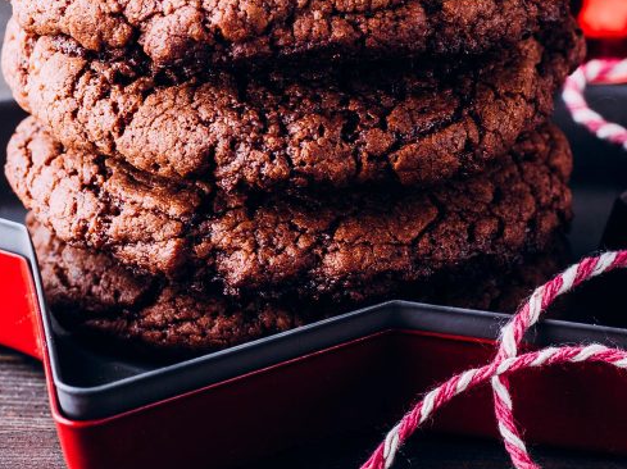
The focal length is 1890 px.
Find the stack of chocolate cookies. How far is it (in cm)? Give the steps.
Pixel: (282, 83)
Edge pixels: (17, 92), (577, 58)
Size in pixels = √((577 − 17)² + (92 − 58)²) = 561 px
True size ≈ 7.4 cm
Depth = focal length × true size ÷ size in pixels = 1890 × 7.4 ÷ 561 = 24.9 cm
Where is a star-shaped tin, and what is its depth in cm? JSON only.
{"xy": [303, 378], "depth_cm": 24.1}
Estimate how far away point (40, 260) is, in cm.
26.0
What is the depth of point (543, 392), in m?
0.245
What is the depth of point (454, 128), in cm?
24.7
